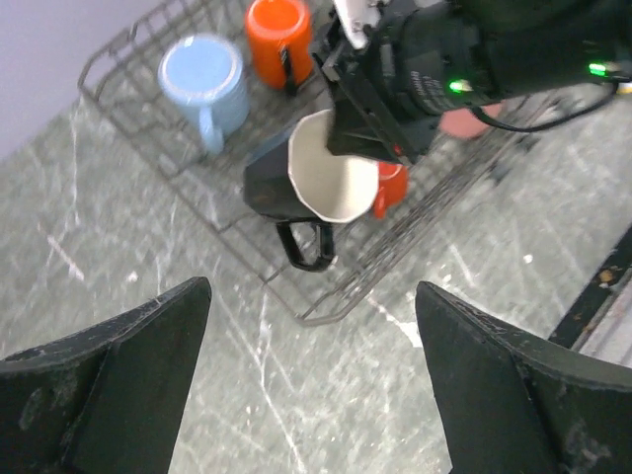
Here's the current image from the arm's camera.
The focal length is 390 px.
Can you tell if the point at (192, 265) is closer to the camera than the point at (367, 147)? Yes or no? no
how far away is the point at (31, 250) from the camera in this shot 50.7 centimetres
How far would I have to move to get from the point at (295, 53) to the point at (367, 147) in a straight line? 28.3 centimetres
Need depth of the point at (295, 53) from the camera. 49.9 centimetres
